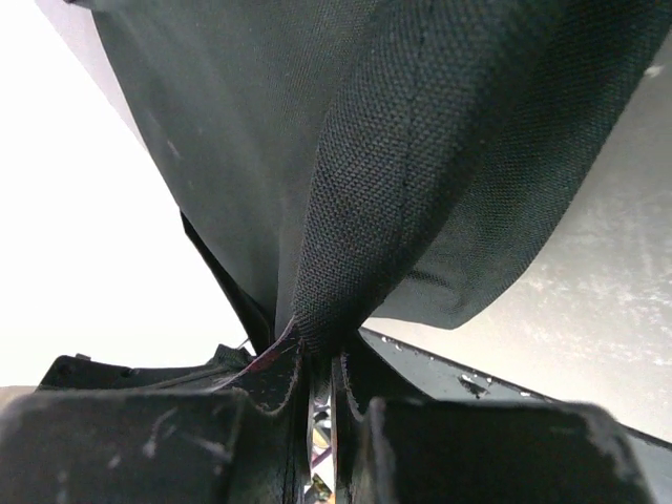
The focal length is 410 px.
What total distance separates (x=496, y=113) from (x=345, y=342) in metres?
0.063

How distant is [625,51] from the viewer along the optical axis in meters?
0.082

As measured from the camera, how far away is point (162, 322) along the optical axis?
69.0 centimetres

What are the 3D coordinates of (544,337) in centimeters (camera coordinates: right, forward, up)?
(8.4, 16.5, -3.3)

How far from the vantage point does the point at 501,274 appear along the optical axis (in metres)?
0.152

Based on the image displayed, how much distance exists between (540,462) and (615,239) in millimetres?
105

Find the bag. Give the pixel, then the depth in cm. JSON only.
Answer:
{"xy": [420, 158], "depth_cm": 8.7}

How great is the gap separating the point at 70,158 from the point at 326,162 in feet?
2.181

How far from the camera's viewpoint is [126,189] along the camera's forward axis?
651 millimetres

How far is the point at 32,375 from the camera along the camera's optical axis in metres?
0.610

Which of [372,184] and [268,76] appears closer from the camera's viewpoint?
[372,184]

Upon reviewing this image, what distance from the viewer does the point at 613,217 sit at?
0.360 ft

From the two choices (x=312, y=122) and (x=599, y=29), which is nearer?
(x=599, y=29)

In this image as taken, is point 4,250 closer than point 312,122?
No

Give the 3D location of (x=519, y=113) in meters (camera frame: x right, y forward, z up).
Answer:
(0.045, 0.101, 0.035)

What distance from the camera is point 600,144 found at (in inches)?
3.86

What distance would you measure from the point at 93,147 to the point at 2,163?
0.118 m

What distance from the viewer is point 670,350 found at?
122mm
